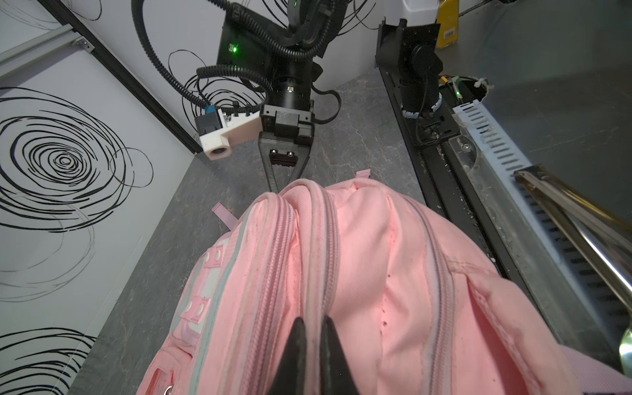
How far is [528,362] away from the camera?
0.318 feet

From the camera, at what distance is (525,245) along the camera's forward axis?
0.240 meters

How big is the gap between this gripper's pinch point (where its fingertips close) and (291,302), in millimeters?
13

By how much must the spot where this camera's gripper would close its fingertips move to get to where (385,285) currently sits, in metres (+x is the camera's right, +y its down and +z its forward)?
(0.038, -0.010, 0.019)

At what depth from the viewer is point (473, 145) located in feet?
1.101

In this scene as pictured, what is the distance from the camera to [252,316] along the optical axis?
92 mm

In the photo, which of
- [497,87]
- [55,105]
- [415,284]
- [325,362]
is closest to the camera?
[325,362]

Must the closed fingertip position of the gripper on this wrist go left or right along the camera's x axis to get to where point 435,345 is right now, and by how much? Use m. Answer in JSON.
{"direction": "right", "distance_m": 0.058}

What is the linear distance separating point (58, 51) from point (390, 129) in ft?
2.838

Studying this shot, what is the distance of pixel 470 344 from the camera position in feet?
0.365

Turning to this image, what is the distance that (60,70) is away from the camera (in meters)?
0.573

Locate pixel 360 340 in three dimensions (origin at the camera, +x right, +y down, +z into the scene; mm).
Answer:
(20, 56, 96)

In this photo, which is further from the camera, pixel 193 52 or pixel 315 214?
pixel 193 52

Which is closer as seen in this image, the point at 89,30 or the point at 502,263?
the point at 502,263

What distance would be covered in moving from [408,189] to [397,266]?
10.10 inches

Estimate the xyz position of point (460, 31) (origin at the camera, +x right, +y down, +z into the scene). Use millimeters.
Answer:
(353, -382, 530)

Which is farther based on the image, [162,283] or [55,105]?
[55,105]

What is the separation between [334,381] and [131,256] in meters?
0.765

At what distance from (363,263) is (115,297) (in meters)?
0.727

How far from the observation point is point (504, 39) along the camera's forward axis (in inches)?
17.43

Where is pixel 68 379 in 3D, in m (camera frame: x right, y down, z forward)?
(-0.518, 0.351, 0.463)

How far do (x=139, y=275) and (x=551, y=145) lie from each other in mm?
828

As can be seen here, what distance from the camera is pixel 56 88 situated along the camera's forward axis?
55.9cm

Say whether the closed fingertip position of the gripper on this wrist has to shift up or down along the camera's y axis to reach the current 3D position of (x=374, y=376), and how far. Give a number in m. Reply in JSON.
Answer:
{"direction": "down", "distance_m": 0.017}

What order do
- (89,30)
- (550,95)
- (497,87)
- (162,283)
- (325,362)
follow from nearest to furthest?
(325,362), (550,95), (497,87), (162,283), (89,30)

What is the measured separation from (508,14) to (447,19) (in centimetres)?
13.2

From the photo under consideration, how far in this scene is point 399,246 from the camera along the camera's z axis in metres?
0.123
